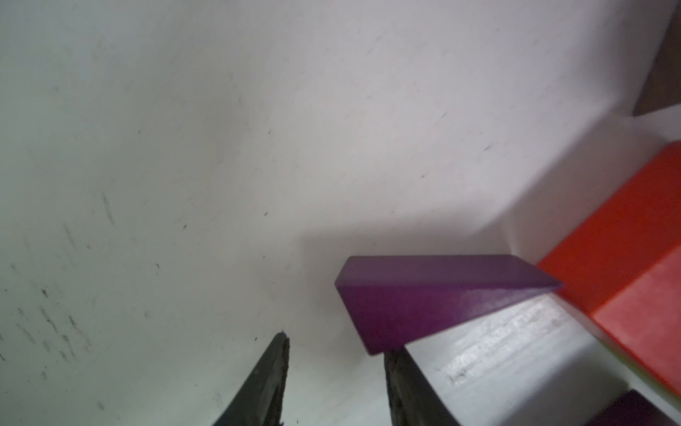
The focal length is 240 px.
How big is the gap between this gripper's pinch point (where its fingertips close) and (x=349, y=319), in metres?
0.01

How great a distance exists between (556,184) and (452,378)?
0.08 m

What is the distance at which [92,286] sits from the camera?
14.5cm

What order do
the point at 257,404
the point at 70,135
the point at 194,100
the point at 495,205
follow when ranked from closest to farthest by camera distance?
1. the point at 257,404
2. the point at 495,205
3. the point at 194,100
4. the point at 70,135

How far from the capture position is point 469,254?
0.09 metres

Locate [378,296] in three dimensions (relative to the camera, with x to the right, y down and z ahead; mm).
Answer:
(13, 25, 74)

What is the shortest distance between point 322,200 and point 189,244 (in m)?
0.08

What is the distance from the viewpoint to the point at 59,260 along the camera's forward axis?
0.15 m

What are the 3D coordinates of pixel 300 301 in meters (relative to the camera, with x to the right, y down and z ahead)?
(-0.017, 0.041, 0.113)

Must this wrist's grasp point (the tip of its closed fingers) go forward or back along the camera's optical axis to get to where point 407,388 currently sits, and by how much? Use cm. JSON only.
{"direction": "back", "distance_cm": 2.8}

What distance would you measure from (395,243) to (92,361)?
0.20m

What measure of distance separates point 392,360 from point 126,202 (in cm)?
15.5

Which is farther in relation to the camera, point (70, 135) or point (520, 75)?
point (70, 135)

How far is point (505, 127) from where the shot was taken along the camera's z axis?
0.276 feet

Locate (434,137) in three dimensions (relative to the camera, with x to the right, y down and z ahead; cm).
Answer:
(3.7, -2.6, 9.0)

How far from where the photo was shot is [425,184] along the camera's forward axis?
9.3 cm

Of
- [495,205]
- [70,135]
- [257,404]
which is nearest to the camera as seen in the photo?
[257,404]

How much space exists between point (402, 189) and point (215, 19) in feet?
0.37

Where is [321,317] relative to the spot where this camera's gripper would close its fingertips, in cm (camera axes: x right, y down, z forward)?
(-0.7, -0.4, 1.6)

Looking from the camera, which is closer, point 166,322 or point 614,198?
point 614,198

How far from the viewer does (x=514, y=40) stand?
3.20 inches

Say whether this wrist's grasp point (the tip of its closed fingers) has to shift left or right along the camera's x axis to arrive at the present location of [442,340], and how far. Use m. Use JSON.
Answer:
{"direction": "right", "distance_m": 0.044}

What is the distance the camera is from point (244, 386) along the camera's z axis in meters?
0.07

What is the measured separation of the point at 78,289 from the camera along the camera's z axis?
14.8cm

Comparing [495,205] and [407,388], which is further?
[495,205]

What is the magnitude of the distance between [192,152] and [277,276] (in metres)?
0.07

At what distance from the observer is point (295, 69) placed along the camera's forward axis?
0.10m
